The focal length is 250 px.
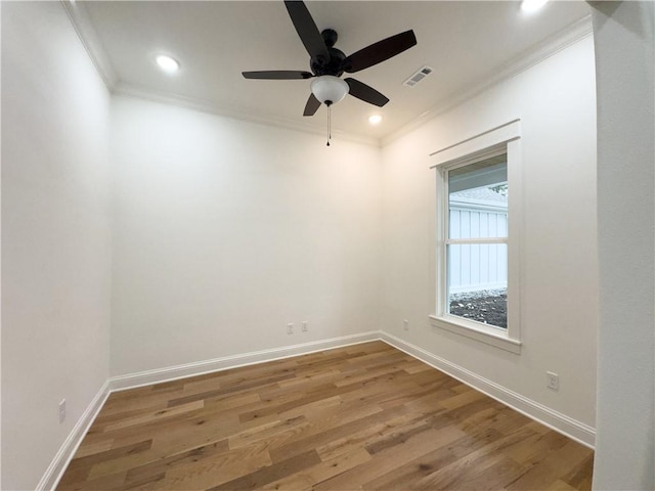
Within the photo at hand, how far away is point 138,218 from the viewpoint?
2.53 m

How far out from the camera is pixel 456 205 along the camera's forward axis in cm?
296

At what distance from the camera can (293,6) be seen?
1.29 metres

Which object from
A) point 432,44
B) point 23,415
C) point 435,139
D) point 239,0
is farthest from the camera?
point 435,139

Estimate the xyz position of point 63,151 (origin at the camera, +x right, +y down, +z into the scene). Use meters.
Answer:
(-1.69, -0.60, 1.62)

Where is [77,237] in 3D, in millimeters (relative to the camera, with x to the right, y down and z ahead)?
(-1783, -55, 1802)

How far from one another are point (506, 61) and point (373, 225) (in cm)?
220

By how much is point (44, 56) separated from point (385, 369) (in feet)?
11.9

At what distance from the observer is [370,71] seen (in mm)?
2297

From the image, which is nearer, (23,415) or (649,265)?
(649,265)

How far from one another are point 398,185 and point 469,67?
4.86ft

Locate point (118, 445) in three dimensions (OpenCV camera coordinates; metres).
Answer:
(-1.45, 1.38, 1.75)

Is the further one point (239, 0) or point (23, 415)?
point (239, 0)

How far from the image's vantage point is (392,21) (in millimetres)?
1812

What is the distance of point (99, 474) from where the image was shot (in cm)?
152

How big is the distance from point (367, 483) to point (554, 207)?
7.57 ft

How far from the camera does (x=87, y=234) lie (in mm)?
1964

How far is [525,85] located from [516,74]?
15 centimetres

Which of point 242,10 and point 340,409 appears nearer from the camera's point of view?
point 242,10

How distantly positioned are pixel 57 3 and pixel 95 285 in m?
1.93

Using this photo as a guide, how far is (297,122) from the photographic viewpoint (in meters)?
3.21

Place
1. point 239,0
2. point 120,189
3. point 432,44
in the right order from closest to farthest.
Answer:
1. point 239,0
2. point 432,44
3. point 120,189

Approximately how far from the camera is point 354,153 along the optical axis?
3629mm
